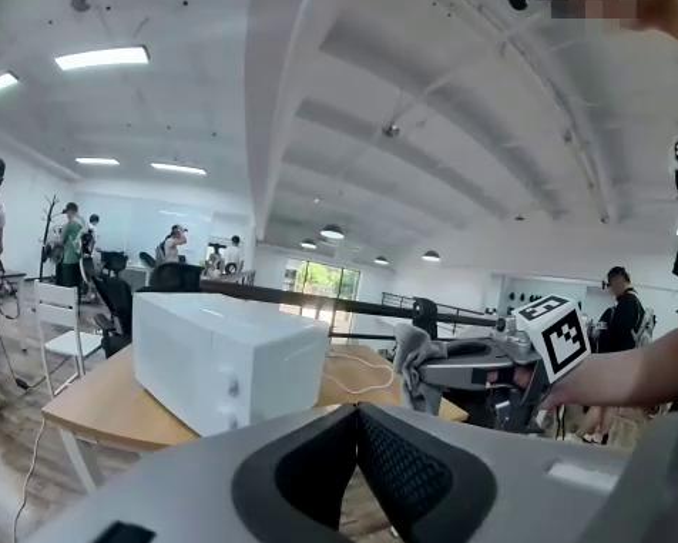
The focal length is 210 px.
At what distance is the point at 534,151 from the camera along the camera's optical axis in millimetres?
2503

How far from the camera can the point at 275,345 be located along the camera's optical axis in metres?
0.355

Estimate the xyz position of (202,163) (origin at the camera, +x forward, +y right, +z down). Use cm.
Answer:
(471.4, -335.8, -271.1)

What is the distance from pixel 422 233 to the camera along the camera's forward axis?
6491 mm

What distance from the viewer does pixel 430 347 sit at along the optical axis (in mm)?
226

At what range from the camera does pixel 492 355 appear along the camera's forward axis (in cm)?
19.8

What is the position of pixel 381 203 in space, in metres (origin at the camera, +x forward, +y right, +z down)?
(5.742, 1.120, -1.884)

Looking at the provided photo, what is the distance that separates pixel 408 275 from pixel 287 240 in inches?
148.67

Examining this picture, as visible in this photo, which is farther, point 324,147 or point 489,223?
point 489,223

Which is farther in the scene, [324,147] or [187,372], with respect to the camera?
[324,147]

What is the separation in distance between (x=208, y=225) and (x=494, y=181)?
658.1 centimetres

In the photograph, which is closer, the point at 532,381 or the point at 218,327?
the point at 532,381

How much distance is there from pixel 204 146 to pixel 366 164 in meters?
3.618

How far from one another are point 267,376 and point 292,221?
252.16 inches

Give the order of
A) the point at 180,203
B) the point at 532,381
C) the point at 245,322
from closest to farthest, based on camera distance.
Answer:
the point at 532,381 → the point at 245,322 → the point at 180,203

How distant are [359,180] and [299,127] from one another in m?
1.825

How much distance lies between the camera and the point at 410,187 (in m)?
4.843

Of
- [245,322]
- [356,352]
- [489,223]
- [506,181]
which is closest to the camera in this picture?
[245,322]

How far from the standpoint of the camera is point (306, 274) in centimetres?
632.2

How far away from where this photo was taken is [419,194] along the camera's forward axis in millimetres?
5082

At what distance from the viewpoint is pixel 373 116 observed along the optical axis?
3011 millimetres

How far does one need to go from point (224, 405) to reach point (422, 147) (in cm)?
436.1

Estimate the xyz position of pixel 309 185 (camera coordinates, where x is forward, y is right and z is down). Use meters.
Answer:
(5.543, -0.778, -2.244)
